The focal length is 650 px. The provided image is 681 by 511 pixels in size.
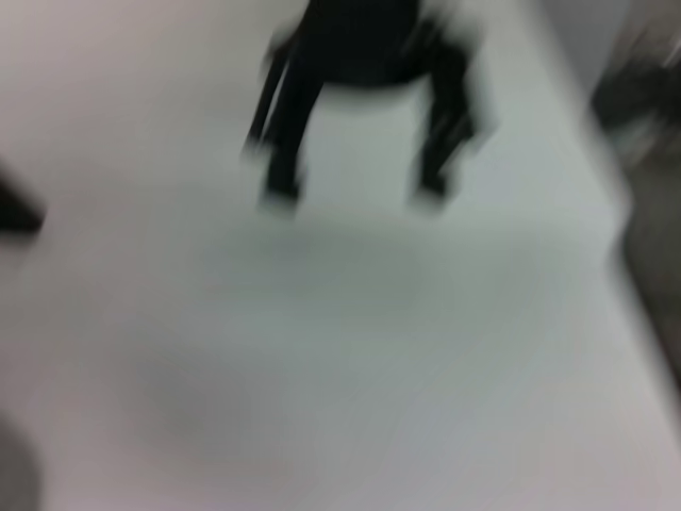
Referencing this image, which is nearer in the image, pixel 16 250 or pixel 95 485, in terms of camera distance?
pixel 95 485

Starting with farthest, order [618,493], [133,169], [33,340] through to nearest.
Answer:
[133,169], [33,340], [618,493]

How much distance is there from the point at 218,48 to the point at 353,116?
0.119m

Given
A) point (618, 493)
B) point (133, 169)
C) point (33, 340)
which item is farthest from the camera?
point (133, 169)

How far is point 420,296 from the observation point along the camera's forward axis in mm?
358

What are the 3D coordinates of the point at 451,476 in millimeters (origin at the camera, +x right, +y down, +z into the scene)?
(56, 102, 308)

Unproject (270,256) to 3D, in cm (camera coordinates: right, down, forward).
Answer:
(-3.6, -0.2, 37.5)

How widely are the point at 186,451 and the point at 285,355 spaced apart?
6.8 centimetres

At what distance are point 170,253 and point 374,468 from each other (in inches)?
6.60

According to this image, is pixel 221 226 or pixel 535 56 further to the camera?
pixel 535 56

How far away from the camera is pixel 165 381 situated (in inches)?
13.18

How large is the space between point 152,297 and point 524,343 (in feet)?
0.667

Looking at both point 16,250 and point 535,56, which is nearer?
point 16,250

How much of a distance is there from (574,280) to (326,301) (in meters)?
0.138

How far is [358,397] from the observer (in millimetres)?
329

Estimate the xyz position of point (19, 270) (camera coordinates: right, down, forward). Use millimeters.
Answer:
(-178, 6, 372)

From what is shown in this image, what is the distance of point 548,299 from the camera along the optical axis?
13.99 inches

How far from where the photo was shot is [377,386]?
33.1 centimetres

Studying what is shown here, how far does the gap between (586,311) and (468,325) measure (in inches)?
2.53

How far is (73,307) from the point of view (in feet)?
1.179

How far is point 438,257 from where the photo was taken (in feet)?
1.218

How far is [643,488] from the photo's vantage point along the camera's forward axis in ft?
0.999

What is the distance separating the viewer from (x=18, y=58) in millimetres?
468
